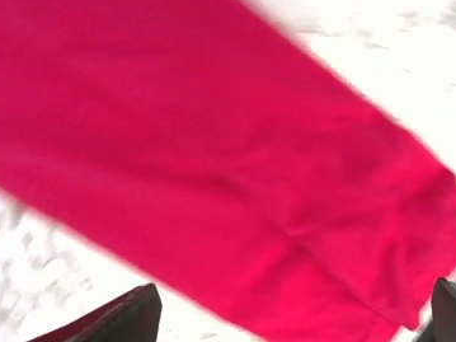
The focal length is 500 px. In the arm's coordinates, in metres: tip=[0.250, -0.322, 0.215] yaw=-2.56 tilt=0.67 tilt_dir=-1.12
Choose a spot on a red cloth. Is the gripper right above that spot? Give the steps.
Red cloth: pixel (69, 61)
Where the gripper would land: (266, 198)
Error right in the picture ≈ -0.116 m
Error up in the picture ≈ 0.086 m
Picture right, in the arm's axes = (cos(yaw), sin(yaw)) = (cos(-2.56), sin(-2.56)) = (-0.836, -0.549)
Picture up, in the arm's axes = (-sin(yaw), cos(yaw)) = (0.549, -0.836)
Move = error right × picture right + error up × picture up = -0.116 × (-0.836, -0.549) + 0.086 × (0.549, -0.836) = (0.144, -0.008) m
New position = tip + move = (0.250, -0.322) + (0.144, -0.008) = (0.394, -0.330) m
Distance to move = √(0.144² + (-0.008)²) = 0.144 m
Lined up (within 0.02 m)? 0.144 ≥ 0.02, so no
